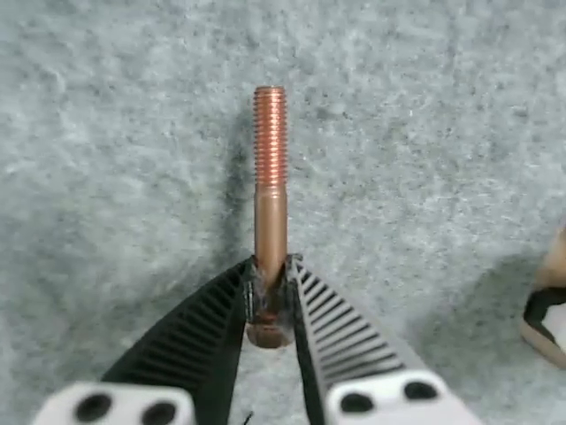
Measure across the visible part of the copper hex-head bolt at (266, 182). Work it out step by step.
Physical size ~ 7.8 cm
Edge pixels: (265, 86), (268, 347)
Size in the image = sqrt((268 - 265)**2 + (347 - 86)**2) = 261 px
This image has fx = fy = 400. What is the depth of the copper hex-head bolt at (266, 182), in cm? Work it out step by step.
Depth = focal length * physical size / size in the image = 400 * 7.8 / 261 = 12.0 cm
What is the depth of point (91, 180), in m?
0.135
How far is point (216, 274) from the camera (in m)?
0.154
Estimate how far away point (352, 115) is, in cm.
13.0
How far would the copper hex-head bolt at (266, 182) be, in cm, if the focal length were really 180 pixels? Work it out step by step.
Depth = focal length * physical size / size in the image = 180 * 7.8 / 261 = 5.4 cm
